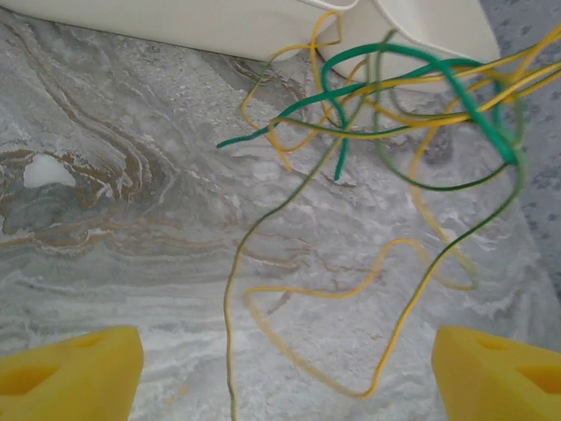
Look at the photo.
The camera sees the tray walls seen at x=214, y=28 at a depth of 22.4 cm.
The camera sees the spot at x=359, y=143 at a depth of 33.2 cm.
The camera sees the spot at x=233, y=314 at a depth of 20.6 cm.
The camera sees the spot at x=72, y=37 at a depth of 20.2 cm.
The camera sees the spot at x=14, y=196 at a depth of 16.2 cm.
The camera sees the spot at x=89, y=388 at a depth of 7.1 cm.
